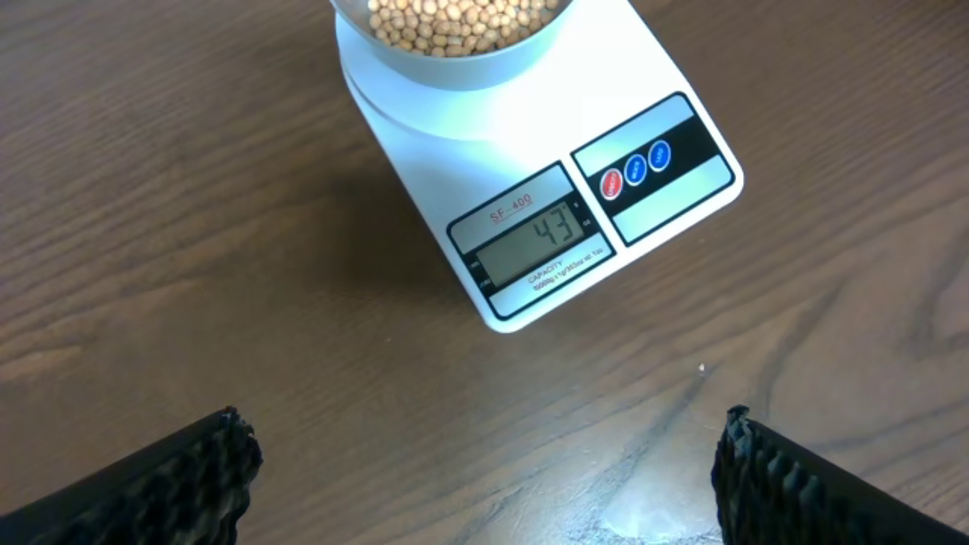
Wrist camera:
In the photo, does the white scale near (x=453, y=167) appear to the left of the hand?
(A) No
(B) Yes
(B) Yes
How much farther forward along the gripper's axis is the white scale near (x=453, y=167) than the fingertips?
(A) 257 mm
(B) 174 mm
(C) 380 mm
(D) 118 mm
(B) 174 mm
